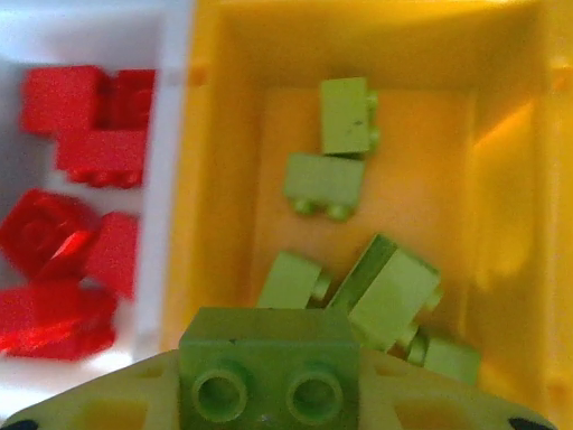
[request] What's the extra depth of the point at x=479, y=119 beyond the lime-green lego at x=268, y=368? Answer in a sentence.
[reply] The point at x=479, y=119 is 12.1 cm farther back.
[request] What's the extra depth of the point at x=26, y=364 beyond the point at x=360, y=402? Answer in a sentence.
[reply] The point at x=26, y=364 is 12.8 cm farther back.
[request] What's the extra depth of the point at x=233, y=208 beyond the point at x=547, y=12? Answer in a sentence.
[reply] The point at x=233, y=208 is 4.5 cm farther back.
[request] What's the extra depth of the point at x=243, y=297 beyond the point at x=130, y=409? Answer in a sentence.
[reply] The point at x=243, y=297 is 13.1 cm farther back.
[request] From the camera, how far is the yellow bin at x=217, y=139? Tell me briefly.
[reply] About 15.3 cm.
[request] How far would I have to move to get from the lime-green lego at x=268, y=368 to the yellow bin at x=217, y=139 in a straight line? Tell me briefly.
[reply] Straight line: 9.7 cm.
